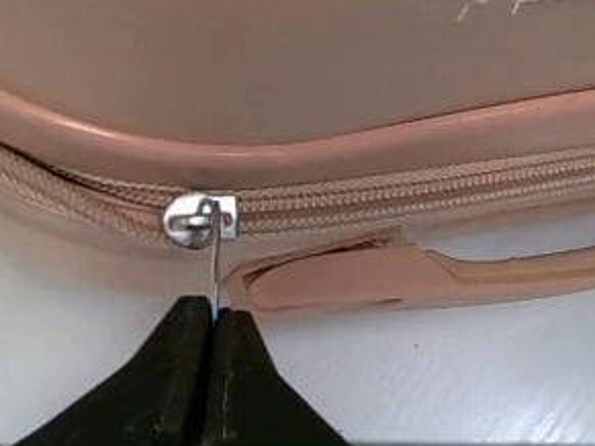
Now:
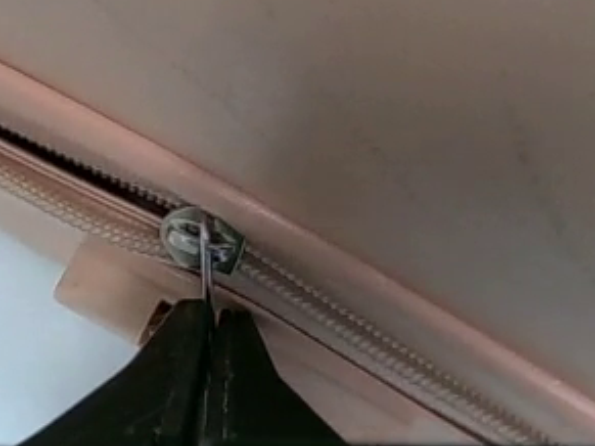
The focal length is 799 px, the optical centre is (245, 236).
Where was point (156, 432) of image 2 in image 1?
on the gripper
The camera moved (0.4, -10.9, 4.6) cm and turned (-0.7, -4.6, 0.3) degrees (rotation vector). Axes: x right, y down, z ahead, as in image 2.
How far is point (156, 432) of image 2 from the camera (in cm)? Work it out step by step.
Match in image 1: it moves with the camera, so can't triangulate
Depth ~ 8.6 cm
